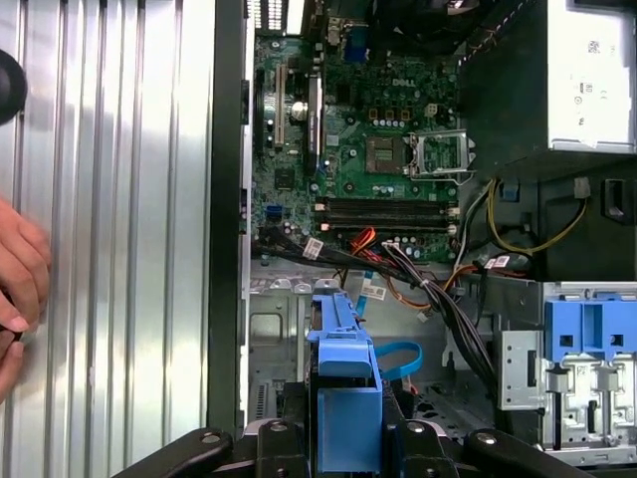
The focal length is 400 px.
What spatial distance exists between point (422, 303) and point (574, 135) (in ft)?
0.738

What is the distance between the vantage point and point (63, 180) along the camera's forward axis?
418 mm

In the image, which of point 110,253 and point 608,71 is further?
point 110,253

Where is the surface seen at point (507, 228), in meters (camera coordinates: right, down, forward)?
(0.225, -0.017, 0.464)

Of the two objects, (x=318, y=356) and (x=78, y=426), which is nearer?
(x=318, y=356)

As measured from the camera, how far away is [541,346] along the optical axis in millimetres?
302

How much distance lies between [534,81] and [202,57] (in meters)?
0.337

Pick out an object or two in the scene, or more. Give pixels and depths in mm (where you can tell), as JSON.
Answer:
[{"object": "latched cage", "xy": [587, 338], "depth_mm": 300}, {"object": "blue flat cable", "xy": [415, 358]}, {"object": "table slats", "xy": [109, 199], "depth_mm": 423}, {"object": "motherboard", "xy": [368, 149], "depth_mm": 436}, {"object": "power supply", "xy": [591, 69], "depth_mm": 319}, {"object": "disk", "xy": [344, 348], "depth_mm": 128}]

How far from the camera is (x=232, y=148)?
0.266 metres

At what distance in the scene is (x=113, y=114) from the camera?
1.395ft

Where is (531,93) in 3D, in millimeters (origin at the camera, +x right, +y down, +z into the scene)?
(183, -127, 332)

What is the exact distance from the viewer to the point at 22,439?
0.409m

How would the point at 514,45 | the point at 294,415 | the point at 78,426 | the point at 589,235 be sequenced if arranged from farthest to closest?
the point at 78,426 > the point at 589,235 > the point at 514,45 > the point at 294,415

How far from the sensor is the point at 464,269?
0.423 meters

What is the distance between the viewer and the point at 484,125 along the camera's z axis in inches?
16.00

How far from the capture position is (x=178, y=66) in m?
0.434

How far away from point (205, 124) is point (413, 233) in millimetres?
259

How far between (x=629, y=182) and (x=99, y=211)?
0.501 m
